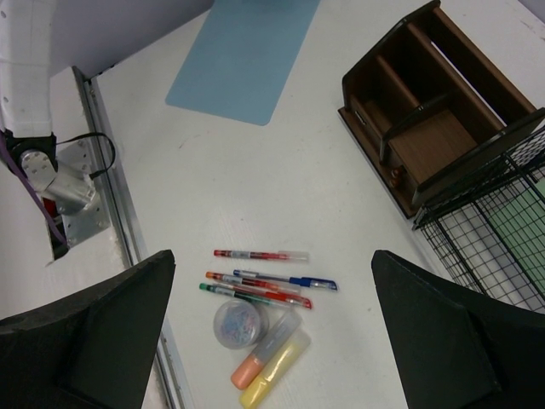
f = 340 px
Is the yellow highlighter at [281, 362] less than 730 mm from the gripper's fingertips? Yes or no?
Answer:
Yes.
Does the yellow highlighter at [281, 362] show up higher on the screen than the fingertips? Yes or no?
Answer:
No.
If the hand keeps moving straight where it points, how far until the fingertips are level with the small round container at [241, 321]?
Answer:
91 mm.
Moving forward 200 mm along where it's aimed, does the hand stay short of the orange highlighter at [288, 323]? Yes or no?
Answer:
No.
